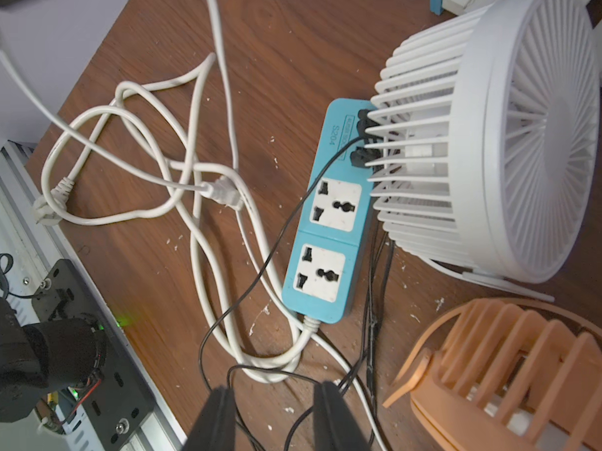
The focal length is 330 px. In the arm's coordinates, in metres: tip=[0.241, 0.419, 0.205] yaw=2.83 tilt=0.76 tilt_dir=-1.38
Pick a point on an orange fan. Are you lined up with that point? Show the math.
Orange fan: at (544, 403)
Where the gripper would land if it went straight down: (360, 327)
Gap right in the picture: about 0.080 m
Gap up in the picture: about -0.010 m
Picture right, in the arm's axes = (cos(yaw), sin(yaw)) = (cos(2.83), sin(2.83)) = (-0.952, 0.307)
Picture up, in the arm's axes = (-sin(yaw), cos(yaw)) = (-0.307, -0.952)
Move = gap right * picture right + gap up * picture up = 0.080 * (-0.952, 0.307) + (-0.010) * (-0.307, -0.952) = (-0.073, 0.034) m
Target = tip + move = (0.241, 0.419) + (-0.073, 0.034) = (0.168, 0.453) m
Distance to move = sqrt((-0.073)^2 + 0.034^2) = 0.081 m
Lined up (within 0.02 m)? 0.081 >= 0.02, so no
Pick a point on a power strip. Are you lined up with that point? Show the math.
Power strip: at (329, 213)
Where the gripper would land if it went straight down: (360, 327)
Gap right in the picture: about -0.015 m
Gap up in the picture: about 0.078 m
Picture right, in the arm's axes = (cos(yaw), sin(yaw)) = (cos(2.83), sin(2.83)) = (-0.952, 0.307)
Picture up, in the arm's axes = (-sin(yaw), cos(yaw)) = (-0.307, -0.952)
Move = gap right * picture right + gap up * picture up = -0.015 * (-0.952, 0.307) + 0.078 * (-0.307, -0.952) = (-0.010, -0.079) m
Target = tip + move = (0.241, 0.419) + (-0.010, -0.079) = (0.231, 0.340) m
Distance to move = sqrt((-0.010)^2 + (-0.079)^2) = 0.080 m
Lined up (within 0.02 m)? 0.080 >= 0.02, so no
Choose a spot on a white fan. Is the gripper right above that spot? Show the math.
White fan: at (493, 120)
Where the gripper would land if it went straight down: (360, 327)
Gap right in the picture: about 0.070 m
Gap up in the picture: about 0.088 m
Picture right, in the arm's axes = (cos(yaw), sin(yaw)) = (cos(2.83), sin(2.83)) = (-0.952, 0.307)
Picture up, in the arm's axes = (-sin(yaw), cos(yaw)) = (-0.307, -0.952)
Move = gap right * picture right + gap up * picture up = 0.070 * (-0.952, 0.307) + 0.088 * (-0.307, -0.952) = (-0.094, -0.062) m
Target = tip + move = (0.241, 0.419) + (-0.094, -0.062) = (0.147, 0.357) m
Distance to move = sqrt((-0.094)^2 + (-0.062)^2) = 0.113 m
Lined up (within 0.02 m)? 0.113 >= 0.02, so no
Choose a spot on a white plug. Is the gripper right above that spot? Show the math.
White plug: at (223, 190)
Where the gripper would land if it went straight down: (360, 327)
Gap right in the picture: about -0.115 m
Gap up in the picture: about 0.108 m
Picture right, in the arm's axes = (cos(yaw), sin(yaw)) = (cos(2.83), sin(2.83)) = (-0.952, 0.307)
Picture up, in the arm's axes = (-sin(yaw), cos(yaw)) = (-0.307, -0.952)
Move = gap right * picture right + gap up * picture up = -0.115 * (-0.952, 0.307) + 0.108 * (-0.307, -0.952) = (0.076, -0.138) m
Target = tip + move = (0.241, 0.419) + (0.076, -0.138) = (0.317, 0.281) m
Distance to move = sqrt(0.076^2 + (-0.138)^2) = 0.158 m
Lined up (within 0.02 m)? 0.158 >= 0.02, so no
